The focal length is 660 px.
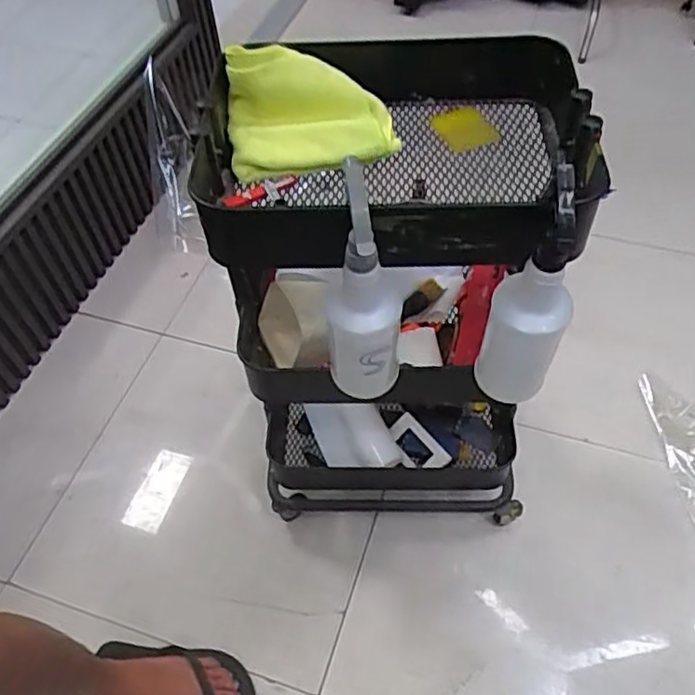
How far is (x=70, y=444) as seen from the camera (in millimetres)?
1433

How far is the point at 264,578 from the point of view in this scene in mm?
1187

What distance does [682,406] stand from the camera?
1367mm

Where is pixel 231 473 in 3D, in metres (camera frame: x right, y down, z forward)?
(-0.229, 0.249, 1.311)

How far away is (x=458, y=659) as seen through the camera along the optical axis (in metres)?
1.11

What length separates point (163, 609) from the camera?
45.63 inches

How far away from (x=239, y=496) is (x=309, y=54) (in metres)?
0.82

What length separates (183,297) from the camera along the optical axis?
1.63m

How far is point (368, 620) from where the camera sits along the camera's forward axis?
1148mm

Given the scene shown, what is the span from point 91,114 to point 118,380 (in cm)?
69.4

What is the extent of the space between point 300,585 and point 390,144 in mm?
782

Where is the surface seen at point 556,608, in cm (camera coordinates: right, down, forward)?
(36.9, 46.1, 117.2)

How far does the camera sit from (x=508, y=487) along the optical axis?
1.16 metres

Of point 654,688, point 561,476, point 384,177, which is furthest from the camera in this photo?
point 561,476

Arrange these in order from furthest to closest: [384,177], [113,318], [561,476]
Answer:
[113,318]
[561,476]
[384,177]

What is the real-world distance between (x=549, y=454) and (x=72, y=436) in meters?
1.01

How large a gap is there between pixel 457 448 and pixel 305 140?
0.63 m

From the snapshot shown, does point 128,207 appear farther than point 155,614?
Yes

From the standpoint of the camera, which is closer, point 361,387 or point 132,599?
point 361,387

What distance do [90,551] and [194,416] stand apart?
326 mm

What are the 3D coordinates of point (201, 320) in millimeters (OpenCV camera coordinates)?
(-346, -65, 1580)

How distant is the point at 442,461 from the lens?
1.14 metres

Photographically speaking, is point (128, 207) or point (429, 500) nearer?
point (429, 500)
